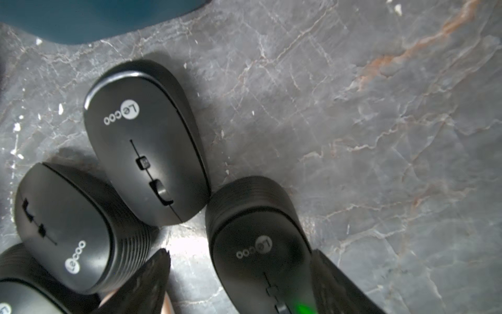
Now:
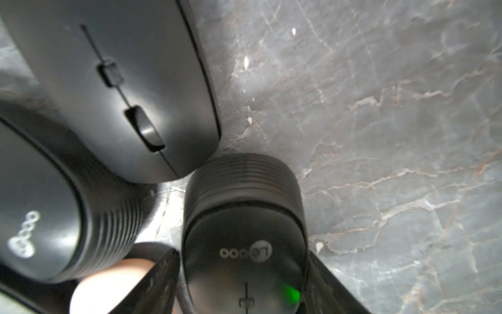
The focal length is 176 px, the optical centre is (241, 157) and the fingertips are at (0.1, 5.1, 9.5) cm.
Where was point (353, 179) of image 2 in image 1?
[311, 213]
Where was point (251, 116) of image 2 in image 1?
[228, 169]
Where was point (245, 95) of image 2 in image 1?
[223, 155]
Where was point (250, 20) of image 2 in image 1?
[223, 108]
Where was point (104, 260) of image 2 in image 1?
[122, 277]
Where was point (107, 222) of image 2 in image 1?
[126, 248]
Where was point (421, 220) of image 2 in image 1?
[375, 247]
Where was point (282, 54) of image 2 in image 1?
[246, 127]
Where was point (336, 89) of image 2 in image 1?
[287, 148]
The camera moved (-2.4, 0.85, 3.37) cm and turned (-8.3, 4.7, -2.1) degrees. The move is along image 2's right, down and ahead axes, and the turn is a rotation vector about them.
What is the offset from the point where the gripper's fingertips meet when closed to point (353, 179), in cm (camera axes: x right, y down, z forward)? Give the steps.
Same point in image 1: (311, 213)
Lens distortion: small
With the camera's turn undone = (311, 213) rotated by (8.3, -4.7, 2.1) degrees = (291, 187)
Shift in x = 291 - 353 = -62 px
Pixels from centre = 291 - 241 = 50 px
Depth = (focal length × move right - pixels from centre × move ahead) / shift = (176 × (-2.4) - 50 × 3.37) / (-62) = (-422.4 - 168.5) / (-62) = -590.9 / (-62) = 9.5 cm
Right of the camera = (x - centre x) × depth / focal length = (353 - 241) × 9.5 / 176 = 6.0 cm
Down from the camera = (y - centre y) × depth / focal length = (179 - 157) × 9.5 / 176 = 1.2 cm
From the fingertips = (right, down, depth) - fingertips = (6.0, 1.2, 9.5) - (0.1, 5.1, 9.5) = (5.9, -3.9, 0.0) cm
Is that point where the fingertips would close? no
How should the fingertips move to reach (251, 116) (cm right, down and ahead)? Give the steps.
Same point in image 1: (228, 169)
Lens distortion: small
With the camera's turn undone = (228, 169) rotated by (8.3, -4.7, 2.1) degrees = (213, 143)
Shift in x = 213 - 251 = -38 px
Pixels from centre = 213 - 241 = -28 px
Depth = (focal length × move right - pixels from centre × move ahead) / shift = (176 × (-2.4) - (-28) × 3.37) / (-38) = (-422.4 - (-94.36)) / (-38) = -328.04 / (-38) = 8.6 cm
Right of the camera ≈ 0.5 cm
Down from the camera ≈ -1.8 cm
From the fingertips = (right, down, depth) - fingertips = (0.5, -1.8, 8.6) - (0.1, 5.1, 9.5) = (0.4, -6.9, -0.9) cm
Is that point where the fingertips would close? no
